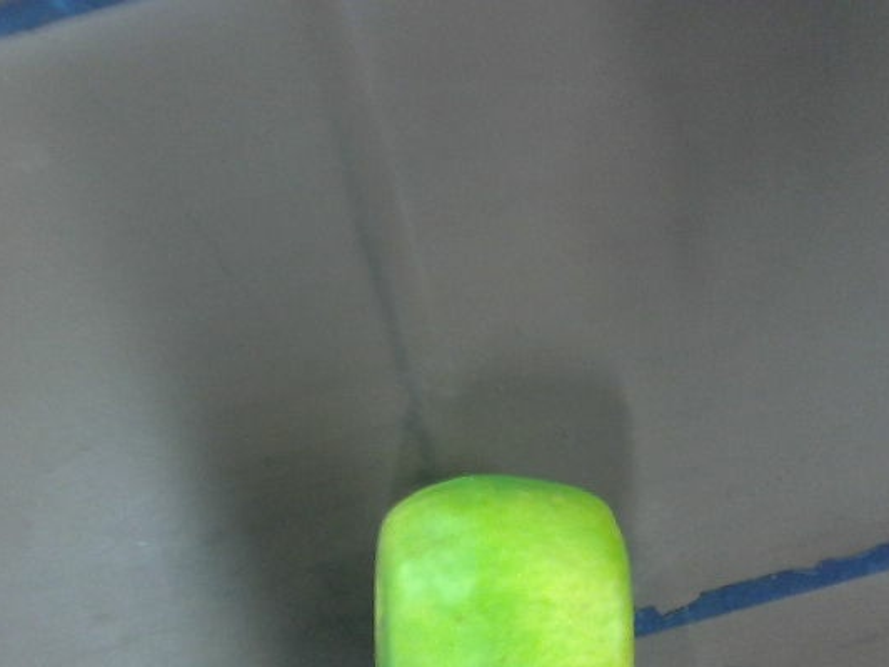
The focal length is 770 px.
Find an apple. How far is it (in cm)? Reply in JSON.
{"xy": [506, 599], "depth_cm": 19.9}
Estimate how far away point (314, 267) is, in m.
0.241
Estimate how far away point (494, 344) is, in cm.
24.8
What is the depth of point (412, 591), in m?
0.203
